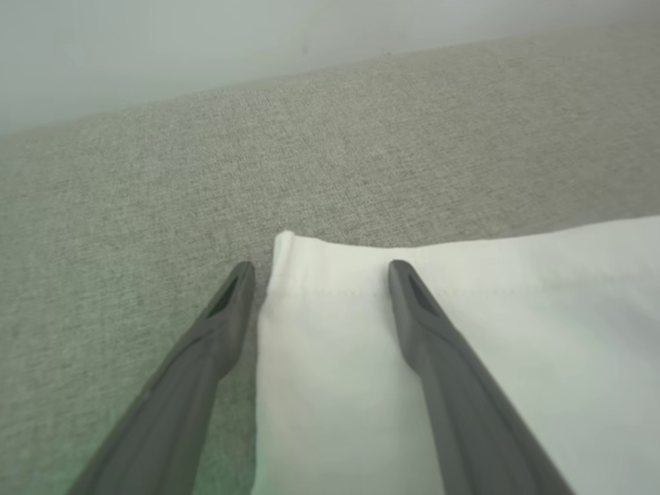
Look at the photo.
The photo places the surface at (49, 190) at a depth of 0.127 meters.
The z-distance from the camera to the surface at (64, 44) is 0.242 meters.
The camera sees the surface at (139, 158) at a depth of 0.137 meters.
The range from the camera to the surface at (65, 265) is 0.108 meters.
